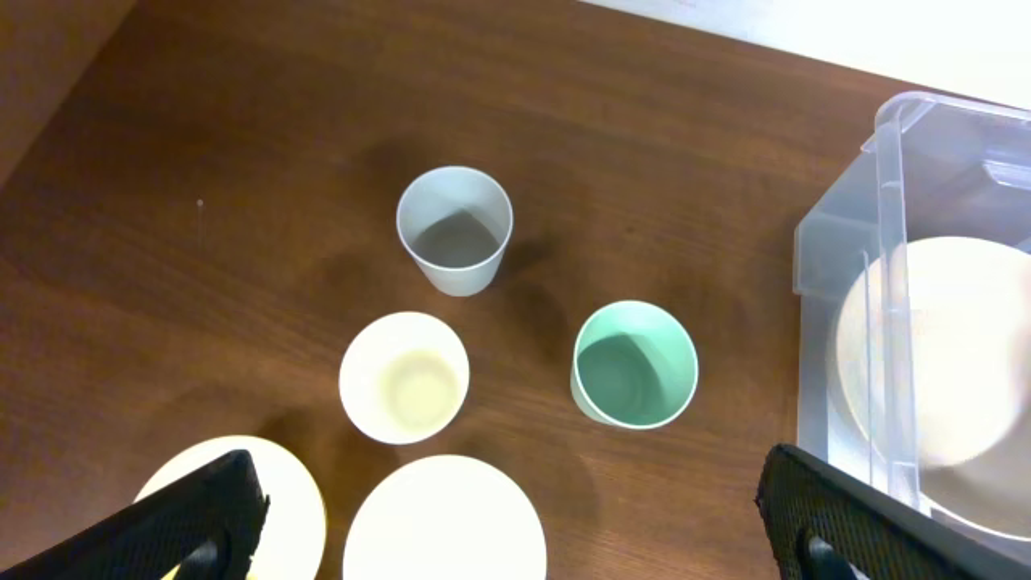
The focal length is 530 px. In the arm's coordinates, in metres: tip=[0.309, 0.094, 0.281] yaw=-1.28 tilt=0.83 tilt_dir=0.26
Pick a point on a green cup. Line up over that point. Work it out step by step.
Green cup: pixel (635, 356)
Where the gripper would land: (502, 489)
Offset right in the picture ~ 0.098 m
Offset up in the picture ~ 0.094 m
Picture right, in the arm's axes = (cos(yaw), sin(yaw)) = (cos(-1.28), sin(-1.28)) = (0.287, -0.958)
Picture up, in the arm's axes = (-sin(yaw), cos(yaw)) = (0.958, 0.287)
Move = offset right * picture right + offset up * picture up = 0.098 * (0.287, -0.958) + 0.094 * (0.958, 0.287) = (0.118, -0.067) m
Target = tip + move = (0.309, 0.094) + (0.118, -0.067) = (0.427, 0.027) m
Distance to move = sqrt(0.118**2 + (-0.067)**2) = 0.136 m
Lined up before moving (within 0.02 m)? 0.136 >= 0.02, so no
